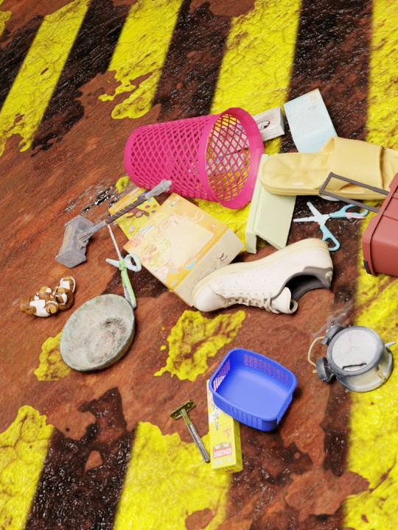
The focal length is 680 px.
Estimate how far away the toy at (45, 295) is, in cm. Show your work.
Edge pixels: (20, 309), (75, 285)
Physical size across the line of sight ≈ 11.9 cm
Size in the image = √((75 − 20)² + (309 − 285)²) = 60 px
Distance from the camera = focal length × physical size ÷ size in the image = 680 × 11.9 ÷ 60 = 134.9 cm
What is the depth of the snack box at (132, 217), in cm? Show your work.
Edge pixels: (120, 228), (155, 198)
Physical size across the line of sight ≈ 9.2 cm
Size in the image = √((155 − 120)² + (228 − 198)²) = 46 px
Distance from the camera = focal length × physical size ÷ size in the image = 680 × 9.2 ÷ 46 = 136.0 cm
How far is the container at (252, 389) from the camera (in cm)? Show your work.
Edge pixels: (216, 368), (287, 408)
Physical size across the line of sight ≈ 12.0 cm
Size in the image = √((287 − 216)² + (408 − 368)²) = 81 px
Distance from the camera = focal length × physical size ÷ size in the image = 680 × 12.0 ÷ 81 = 100.7 cm
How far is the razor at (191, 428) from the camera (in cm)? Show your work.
Edge pixels: (172, 411), (210, 460)
Physical size across the line of sight ≈ 9.5 cm
Size in the image = √((210 − 172)² + (460 − 411)²) = 62 px
Distance from the camera = focal length × physical size ÷ size in the image = 680 × 9.5 ÷ 62 = 104.2 cm
